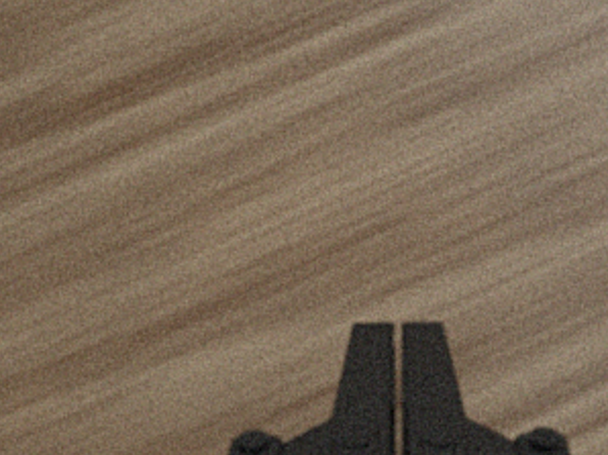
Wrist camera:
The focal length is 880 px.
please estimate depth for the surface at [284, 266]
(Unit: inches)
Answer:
7.7 inches
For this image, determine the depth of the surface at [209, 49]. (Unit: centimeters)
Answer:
22.2 centimeters
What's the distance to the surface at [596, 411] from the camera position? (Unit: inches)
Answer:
6.6 inches
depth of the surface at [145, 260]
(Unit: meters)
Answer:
0.203 meters
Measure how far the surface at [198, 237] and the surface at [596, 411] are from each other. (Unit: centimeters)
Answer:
9.3 centimeters
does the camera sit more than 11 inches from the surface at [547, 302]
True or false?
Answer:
False
